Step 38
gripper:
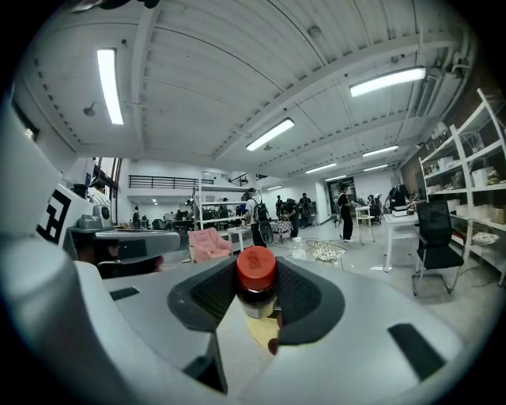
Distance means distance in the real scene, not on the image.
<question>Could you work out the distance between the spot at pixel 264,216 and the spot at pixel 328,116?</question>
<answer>2.57 m</answer>
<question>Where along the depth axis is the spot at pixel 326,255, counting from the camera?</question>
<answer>1.37 m</answer>
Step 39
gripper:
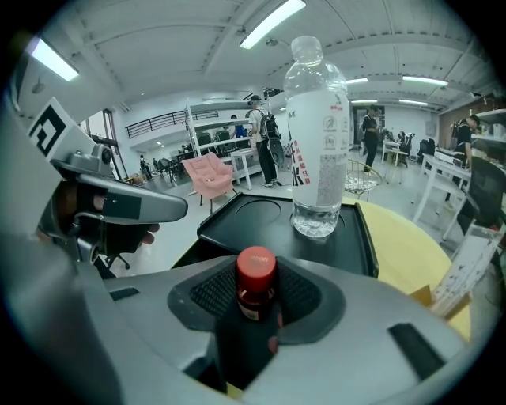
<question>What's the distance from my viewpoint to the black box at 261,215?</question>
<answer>0.20 m</answer>
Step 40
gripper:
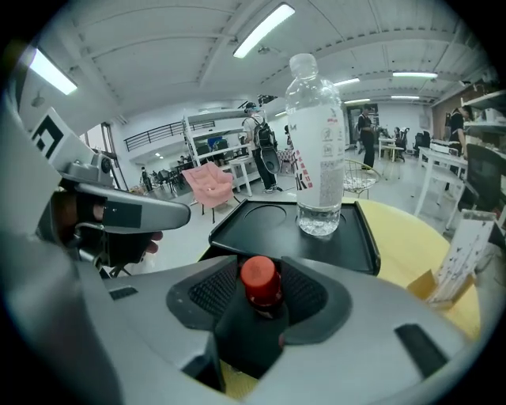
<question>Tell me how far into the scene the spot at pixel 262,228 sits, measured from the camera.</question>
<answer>0.20 m</answer>
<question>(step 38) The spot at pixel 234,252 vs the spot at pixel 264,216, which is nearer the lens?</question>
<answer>the spot at pixel 264,216</answer>
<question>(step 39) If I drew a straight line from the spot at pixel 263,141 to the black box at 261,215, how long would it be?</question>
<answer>2.06 m</answer>
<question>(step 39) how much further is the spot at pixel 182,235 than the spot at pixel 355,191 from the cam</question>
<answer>0.73 m</answer>
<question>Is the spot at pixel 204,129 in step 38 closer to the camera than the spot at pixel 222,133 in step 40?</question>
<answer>yes</answer>
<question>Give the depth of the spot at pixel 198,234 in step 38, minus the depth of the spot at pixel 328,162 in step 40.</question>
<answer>2.21 m</answer>
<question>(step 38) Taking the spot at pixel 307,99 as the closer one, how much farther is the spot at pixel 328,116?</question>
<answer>0.36 m</answer>
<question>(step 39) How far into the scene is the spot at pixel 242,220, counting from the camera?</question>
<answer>0.20 m</answer>
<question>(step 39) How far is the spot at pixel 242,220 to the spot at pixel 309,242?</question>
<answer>0.11 m</answer>
